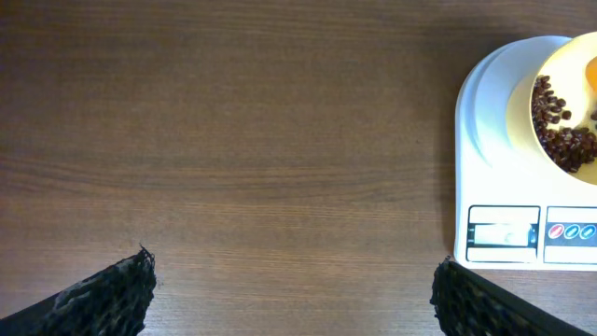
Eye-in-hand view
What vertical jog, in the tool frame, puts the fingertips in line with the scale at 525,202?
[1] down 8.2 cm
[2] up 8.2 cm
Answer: 1
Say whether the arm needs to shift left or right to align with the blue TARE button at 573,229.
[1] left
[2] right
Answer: 2
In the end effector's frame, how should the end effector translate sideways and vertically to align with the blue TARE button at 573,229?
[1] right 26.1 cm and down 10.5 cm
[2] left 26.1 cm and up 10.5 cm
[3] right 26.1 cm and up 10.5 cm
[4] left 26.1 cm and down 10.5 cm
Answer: 1
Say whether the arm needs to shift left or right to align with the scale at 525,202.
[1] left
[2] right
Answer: 2
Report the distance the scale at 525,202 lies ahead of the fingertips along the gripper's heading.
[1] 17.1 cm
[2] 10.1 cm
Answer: 1
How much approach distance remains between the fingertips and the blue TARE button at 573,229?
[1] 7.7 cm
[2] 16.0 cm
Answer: 2
